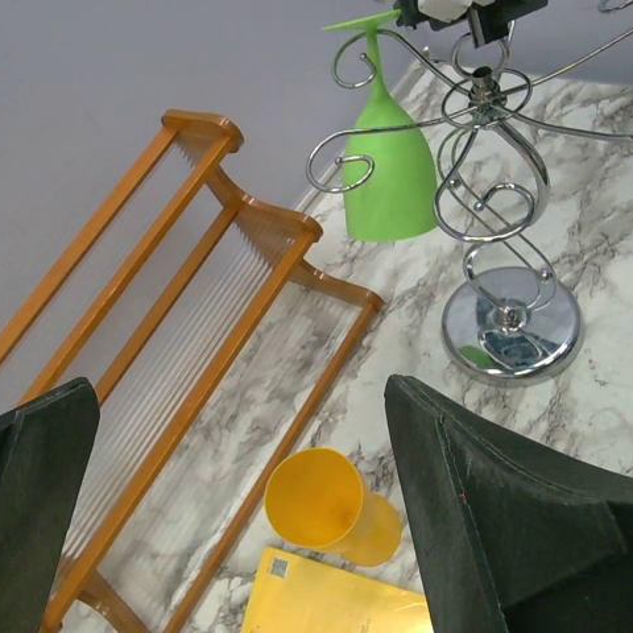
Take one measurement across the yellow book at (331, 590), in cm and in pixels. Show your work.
True size ≈ 16.2 cm
Endpoints: (252, 590), (405, 590)
Apparent size = 405 - 252 = 153 px
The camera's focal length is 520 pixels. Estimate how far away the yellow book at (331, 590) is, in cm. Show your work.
Depth = focal length · true size / apparent size = 520 · 16.2 / 153 = 55.1 cm
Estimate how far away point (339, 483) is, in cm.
47.9
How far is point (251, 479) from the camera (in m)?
0.634
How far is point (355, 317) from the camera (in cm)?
68.3
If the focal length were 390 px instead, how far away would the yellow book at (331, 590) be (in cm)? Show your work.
Depth = focal length · true size / apparent size = 390 · 16.2 / 153 = 41.3 cm
